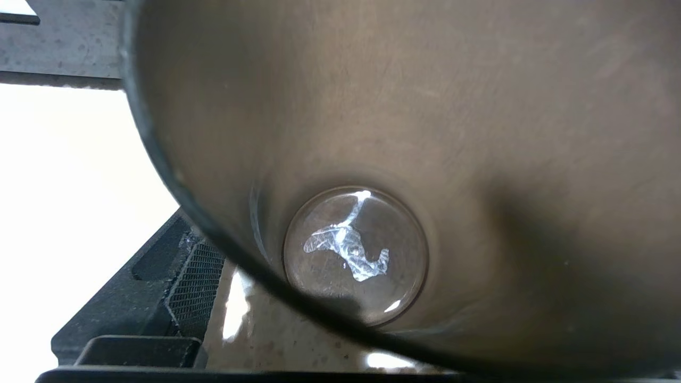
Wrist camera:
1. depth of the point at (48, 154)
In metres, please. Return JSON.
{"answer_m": 0.146}
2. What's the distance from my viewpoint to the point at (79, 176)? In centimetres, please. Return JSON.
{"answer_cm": 14.3}
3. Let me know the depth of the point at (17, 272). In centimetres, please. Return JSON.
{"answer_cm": 12.7}
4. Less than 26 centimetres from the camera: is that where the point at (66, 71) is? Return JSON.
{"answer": true}
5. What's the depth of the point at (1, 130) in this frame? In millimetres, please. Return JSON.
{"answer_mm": 149}
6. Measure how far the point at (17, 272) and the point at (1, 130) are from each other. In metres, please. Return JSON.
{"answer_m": 0.067}
